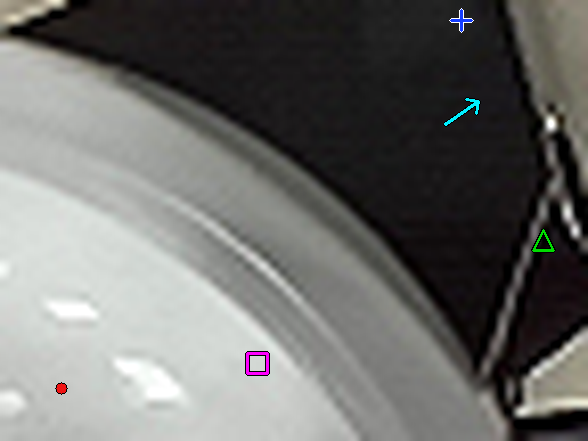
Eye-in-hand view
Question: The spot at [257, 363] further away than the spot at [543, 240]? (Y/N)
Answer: N

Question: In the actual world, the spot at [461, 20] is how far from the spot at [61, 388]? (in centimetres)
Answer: Estimated: 34.9 cm.

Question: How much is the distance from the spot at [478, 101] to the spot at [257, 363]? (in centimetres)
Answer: It's about 31.4 cm.

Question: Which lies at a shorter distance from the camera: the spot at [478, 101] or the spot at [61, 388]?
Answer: The spot at [61, 388], by the look of it.

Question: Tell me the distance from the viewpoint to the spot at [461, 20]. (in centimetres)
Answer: Roughly 44.2 cm.

